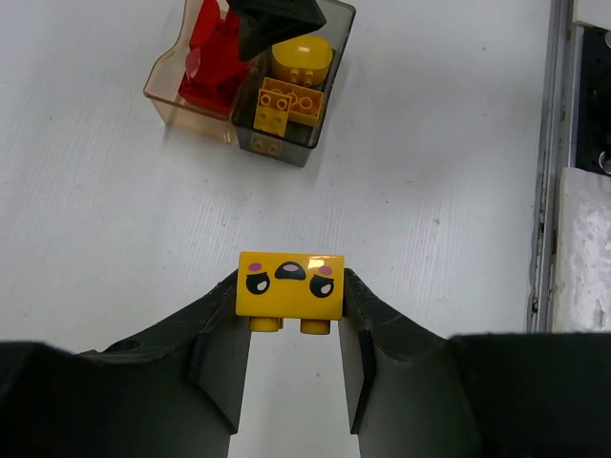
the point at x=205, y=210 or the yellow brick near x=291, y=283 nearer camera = yellow brick near x=291, y=283
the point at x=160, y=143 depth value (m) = 0.384
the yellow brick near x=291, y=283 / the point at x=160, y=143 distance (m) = 0.328
